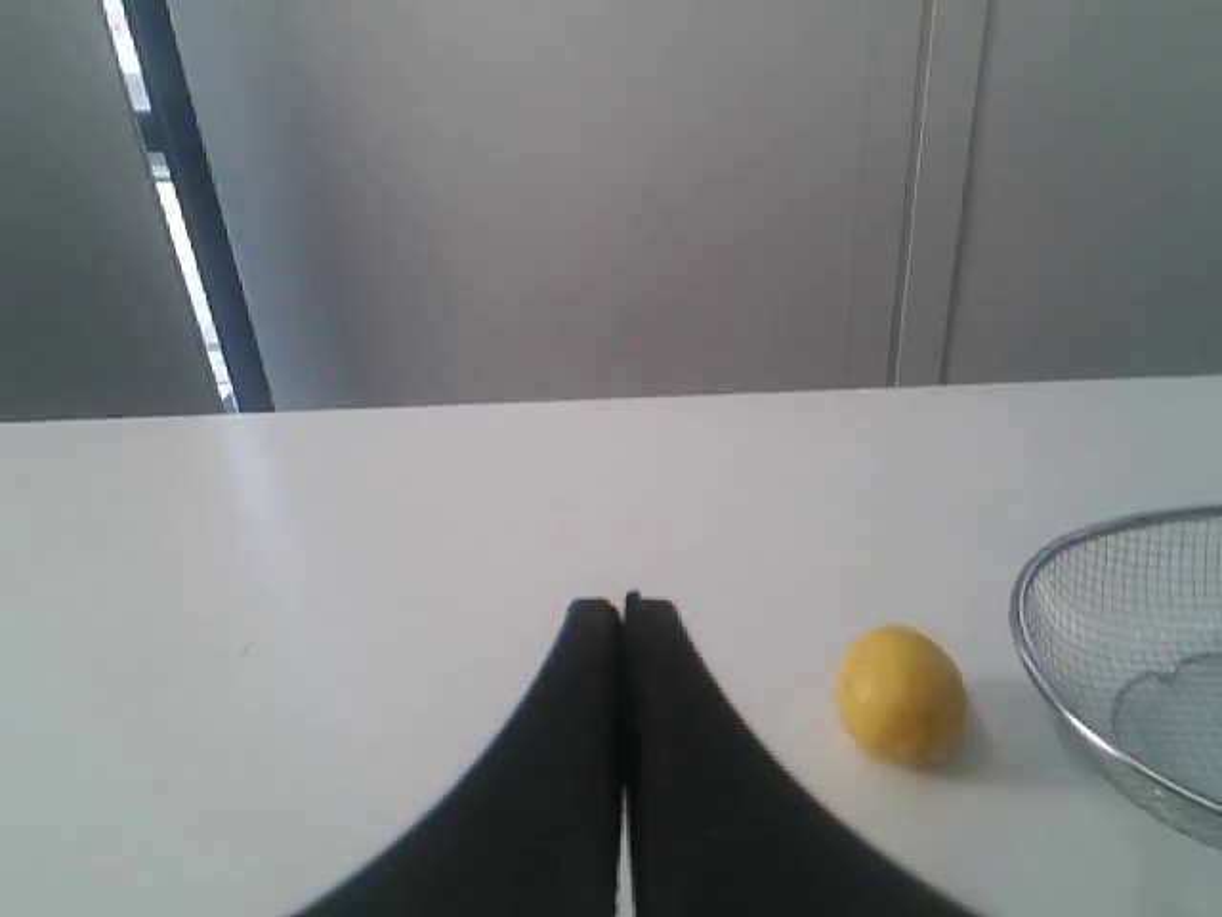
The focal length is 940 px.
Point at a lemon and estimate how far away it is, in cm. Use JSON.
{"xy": [900, 694], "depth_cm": 40.2}
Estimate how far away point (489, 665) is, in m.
0.51
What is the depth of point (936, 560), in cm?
56.4
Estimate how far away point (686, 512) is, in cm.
63.0
